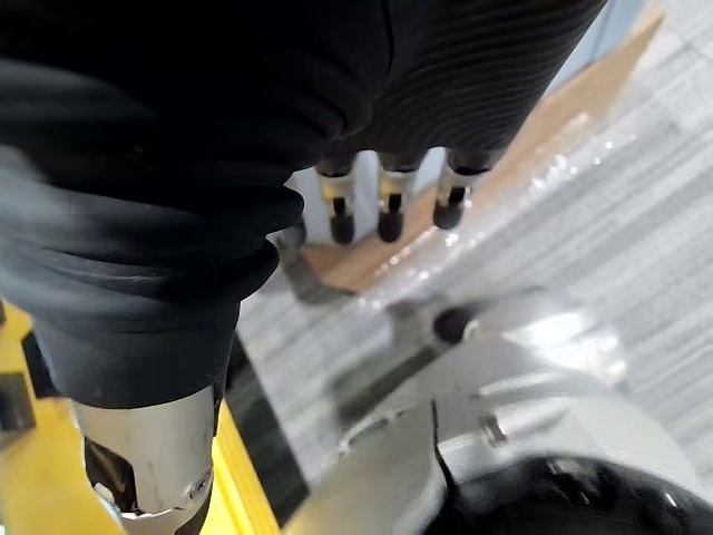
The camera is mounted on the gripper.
Input: Please report the distance between the lens and the point @ (x=556, y=110).
Output: Approx. 43.3 cm.
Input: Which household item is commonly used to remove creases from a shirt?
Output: A clothes iron.
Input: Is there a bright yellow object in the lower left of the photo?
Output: Yes, a bright yellow object is visible in the lower left.
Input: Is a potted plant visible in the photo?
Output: No, none is visible.
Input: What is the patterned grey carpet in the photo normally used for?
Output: Covering a floor.
